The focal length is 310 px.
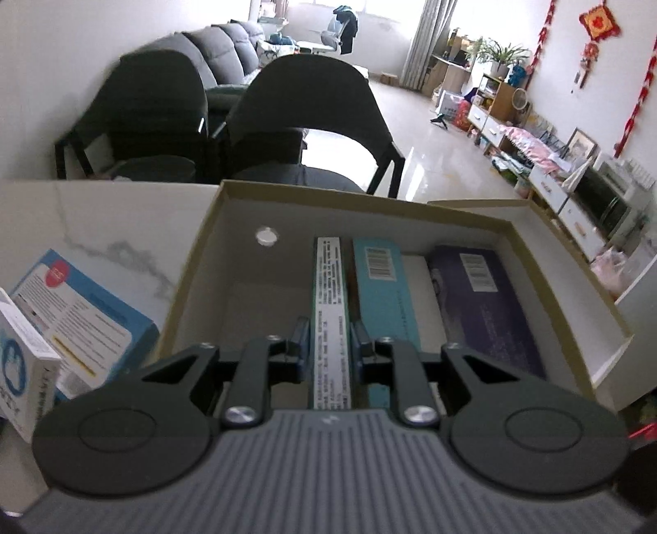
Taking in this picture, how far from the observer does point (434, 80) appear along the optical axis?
3.623 meters

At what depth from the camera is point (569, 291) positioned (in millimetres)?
346

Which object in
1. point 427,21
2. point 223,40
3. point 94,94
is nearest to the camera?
point 94,94

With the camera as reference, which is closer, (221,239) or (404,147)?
(221,239)

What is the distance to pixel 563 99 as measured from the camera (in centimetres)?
178.2

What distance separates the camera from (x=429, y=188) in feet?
6.354

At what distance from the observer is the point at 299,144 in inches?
40.89

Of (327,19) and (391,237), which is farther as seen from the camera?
(327,19)

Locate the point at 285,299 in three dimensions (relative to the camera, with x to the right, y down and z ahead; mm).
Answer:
(-40, 38, 266)

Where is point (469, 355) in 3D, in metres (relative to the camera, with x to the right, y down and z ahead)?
(0.042, 0.030, 0.083)

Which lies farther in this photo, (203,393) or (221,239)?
(221,239)

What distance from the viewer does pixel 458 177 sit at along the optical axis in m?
2.163

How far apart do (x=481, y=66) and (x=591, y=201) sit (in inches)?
86.97

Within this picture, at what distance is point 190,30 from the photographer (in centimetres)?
135.1

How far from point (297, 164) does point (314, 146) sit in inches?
40.94

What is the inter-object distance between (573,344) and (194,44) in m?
1.876

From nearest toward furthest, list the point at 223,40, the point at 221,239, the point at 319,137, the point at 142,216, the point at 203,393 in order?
the point at 203,393
the point at 221,239
the point at 142,216
the point at 223,40
the point at 319,137

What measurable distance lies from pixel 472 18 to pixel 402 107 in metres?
1.907

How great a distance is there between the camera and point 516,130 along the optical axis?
2204mm

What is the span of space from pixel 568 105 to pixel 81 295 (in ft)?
9.795

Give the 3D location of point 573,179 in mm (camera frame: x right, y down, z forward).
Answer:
(1655, -520, 1551)

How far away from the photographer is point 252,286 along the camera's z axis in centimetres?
26.7

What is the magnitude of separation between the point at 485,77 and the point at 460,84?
0.915 meters
